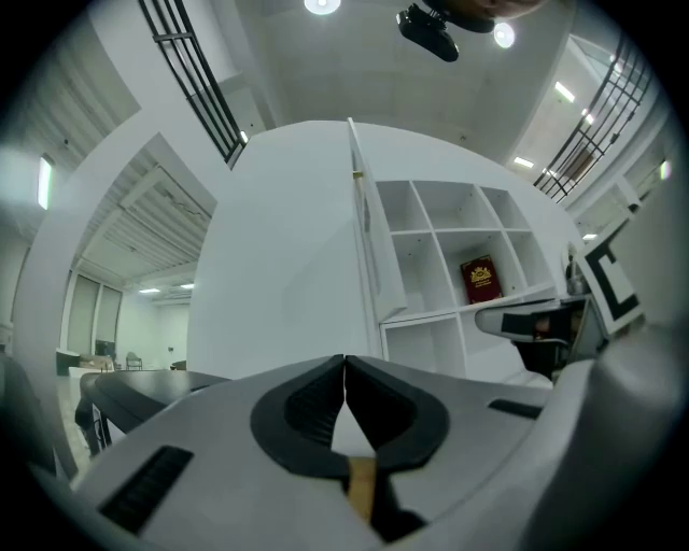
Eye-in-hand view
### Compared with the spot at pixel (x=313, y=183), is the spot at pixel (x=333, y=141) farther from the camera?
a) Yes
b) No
a)

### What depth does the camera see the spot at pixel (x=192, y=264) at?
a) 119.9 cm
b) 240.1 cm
b)

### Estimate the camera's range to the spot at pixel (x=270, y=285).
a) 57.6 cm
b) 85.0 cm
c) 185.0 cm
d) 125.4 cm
b)

